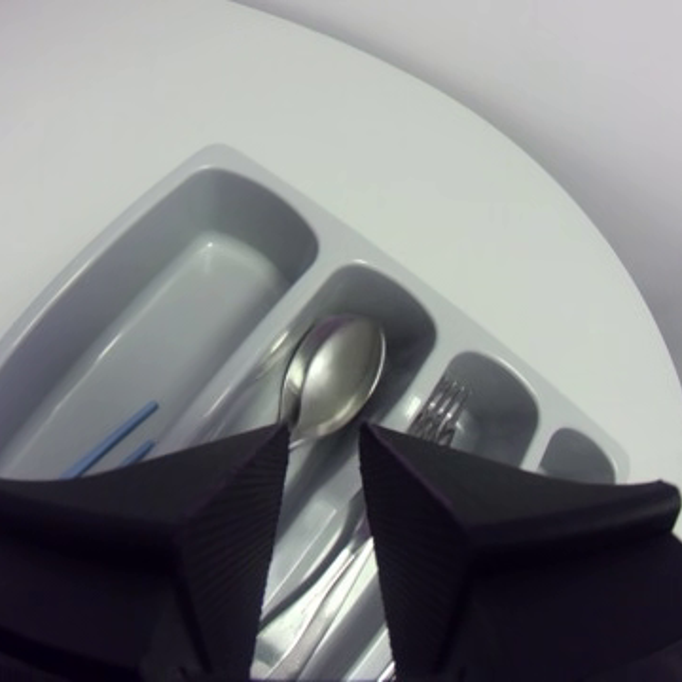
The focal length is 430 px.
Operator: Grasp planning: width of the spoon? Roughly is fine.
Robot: 42mm
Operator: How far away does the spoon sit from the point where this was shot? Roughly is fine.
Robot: 200mm
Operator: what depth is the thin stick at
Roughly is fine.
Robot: 189mm
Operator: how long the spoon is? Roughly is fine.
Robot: 69mm
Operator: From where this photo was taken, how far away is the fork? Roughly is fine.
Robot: 210mm
